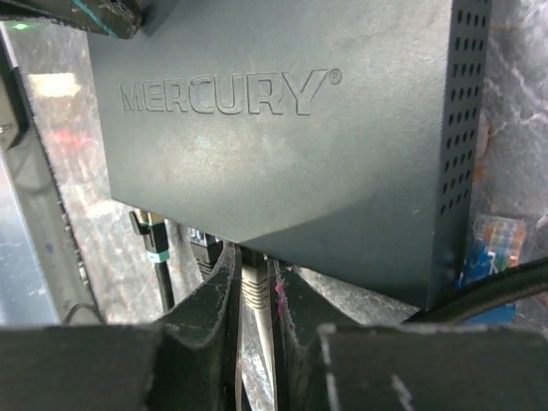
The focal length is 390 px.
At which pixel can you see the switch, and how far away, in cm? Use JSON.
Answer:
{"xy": [275, 140], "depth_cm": 11.1}

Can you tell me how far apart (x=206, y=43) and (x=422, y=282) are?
0.093 metres

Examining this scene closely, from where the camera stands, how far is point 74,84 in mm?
251

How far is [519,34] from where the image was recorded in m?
0.088

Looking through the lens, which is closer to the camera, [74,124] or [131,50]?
[131,50]

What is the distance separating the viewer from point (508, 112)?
0.305 feet

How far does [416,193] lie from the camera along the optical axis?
0.284 feet

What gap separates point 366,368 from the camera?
3.2cm

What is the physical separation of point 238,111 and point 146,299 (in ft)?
0.589

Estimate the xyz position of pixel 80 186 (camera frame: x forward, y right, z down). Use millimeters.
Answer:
(288, -146, -15)

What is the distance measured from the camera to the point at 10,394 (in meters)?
0.030

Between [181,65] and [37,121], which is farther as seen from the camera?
[37,121]

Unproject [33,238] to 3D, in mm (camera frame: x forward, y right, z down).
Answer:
(398, -252, 35)

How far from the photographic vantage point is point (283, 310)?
0.087 m

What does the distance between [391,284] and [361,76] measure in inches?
1.98

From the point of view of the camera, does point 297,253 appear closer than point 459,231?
No

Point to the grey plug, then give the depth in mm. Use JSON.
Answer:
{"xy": [256, 290], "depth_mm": 137}

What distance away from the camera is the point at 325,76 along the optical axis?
95mm

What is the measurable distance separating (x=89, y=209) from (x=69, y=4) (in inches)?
7.67
